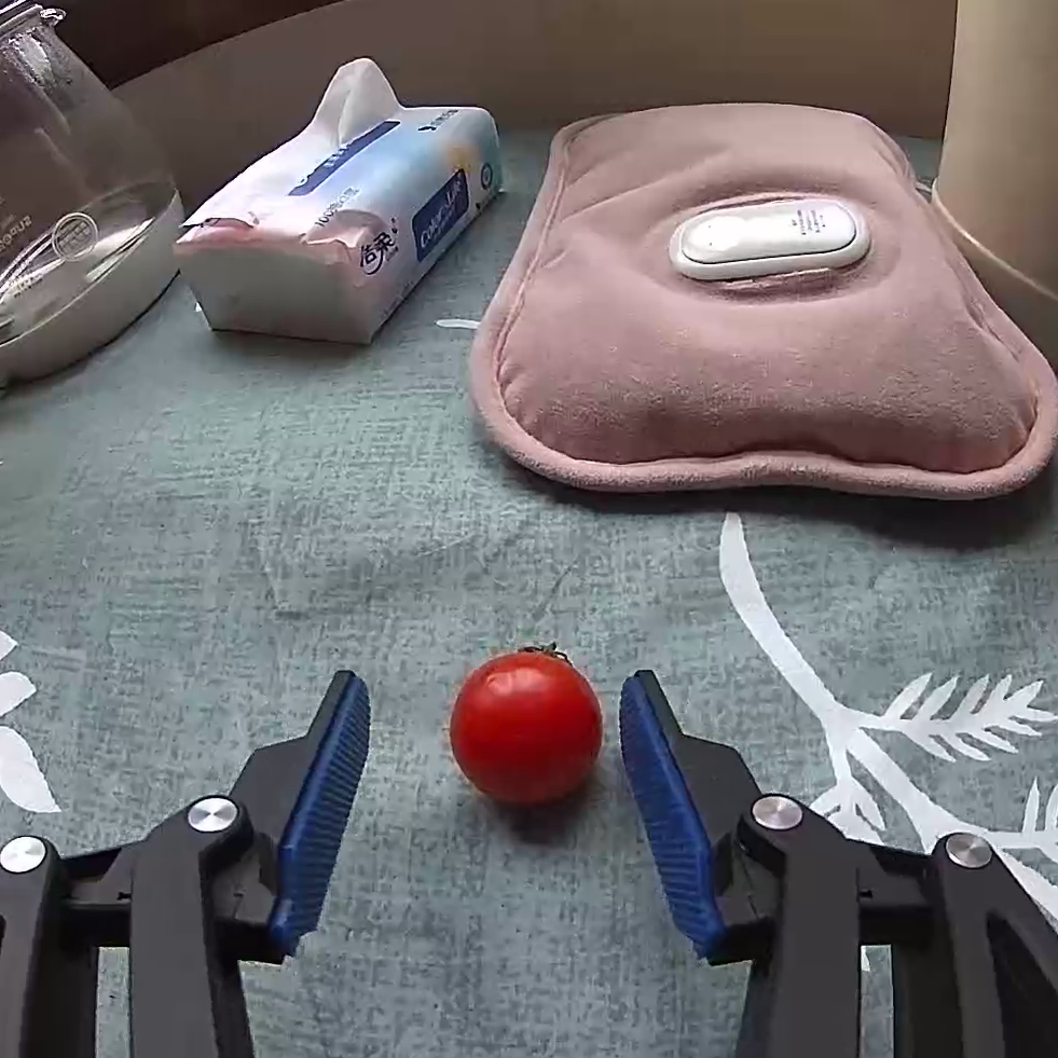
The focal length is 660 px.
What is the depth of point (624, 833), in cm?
11.8
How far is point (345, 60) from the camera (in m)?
0.343
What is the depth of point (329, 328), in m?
0.230
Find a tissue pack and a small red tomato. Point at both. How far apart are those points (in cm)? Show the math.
Tissue pack: pixel (346, 215), depth ≈ 21.0 cm
Small red tomato: pixel (526, 730), depth ≈ 11.4 cm
Gap across the image ≈ 15.5 cm
Depth gap = 21.0 − 11.4 = 9.6 cm
Straight-line distance = √(gap across the image² + depth gap²) = √(15.5² + 9.6²) = 18.2 cm
